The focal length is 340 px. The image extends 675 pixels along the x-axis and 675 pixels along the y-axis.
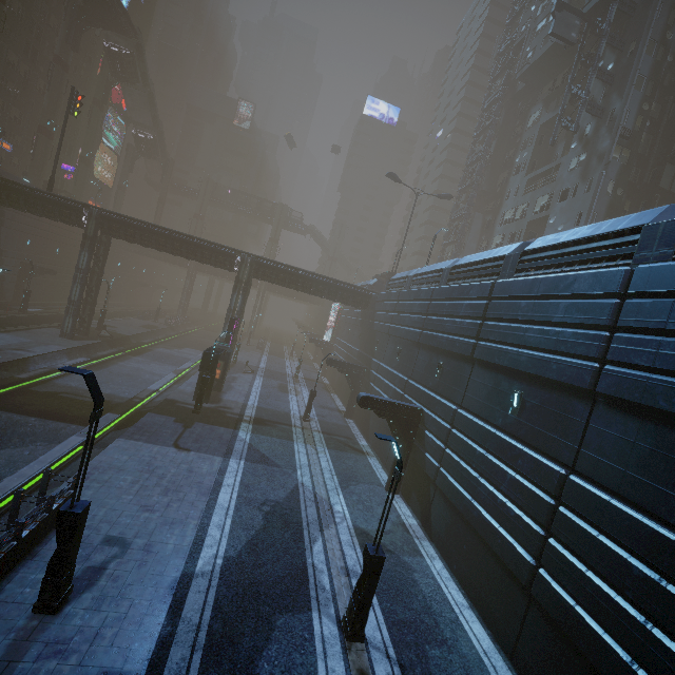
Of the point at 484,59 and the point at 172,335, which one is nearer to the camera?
the point at 172,335

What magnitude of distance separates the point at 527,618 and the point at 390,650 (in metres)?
4.07

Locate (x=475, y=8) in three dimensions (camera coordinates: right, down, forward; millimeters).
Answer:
(28980, -69175, 71062)

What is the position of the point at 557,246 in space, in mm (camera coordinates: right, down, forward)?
(8333, -3457, 12789)

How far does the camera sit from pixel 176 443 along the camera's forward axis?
17328 mm

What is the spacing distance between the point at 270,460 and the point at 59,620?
11.0 meters

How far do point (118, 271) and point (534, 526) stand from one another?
7464cm

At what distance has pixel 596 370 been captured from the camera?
374 inches

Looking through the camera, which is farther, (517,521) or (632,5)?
(632,5)

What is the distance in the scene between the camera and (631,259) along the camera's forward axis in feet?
32.1

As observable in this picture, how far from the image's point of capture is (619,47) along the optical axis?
29.8 meters

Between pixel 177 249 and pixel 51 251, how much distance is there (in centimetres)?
2706

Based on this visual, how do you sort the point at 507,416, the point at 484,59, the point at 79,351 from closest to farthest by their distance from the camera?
the point at 507,416, the point at 79,351, the point at 484,59

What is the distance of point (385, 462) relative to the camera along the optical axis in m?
21.7

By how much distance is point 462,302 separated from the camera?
56.8 ft

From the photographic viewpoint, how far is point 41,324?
3347 cm

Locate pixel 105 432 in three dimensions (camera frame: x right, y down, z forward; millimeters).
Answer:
(-12465, 5139, 18172)

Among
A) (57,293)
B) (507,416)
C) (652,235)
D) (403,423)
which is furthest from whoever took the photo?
(57,293)

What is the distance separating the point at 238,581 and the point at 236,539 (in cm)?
181

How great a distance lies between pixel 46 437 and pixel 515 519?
20.9 m

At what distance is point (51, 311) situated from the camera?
133 feet

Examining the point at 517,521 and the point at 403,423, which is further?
the point at 403,423

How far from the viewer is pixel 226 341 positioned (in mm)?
29250
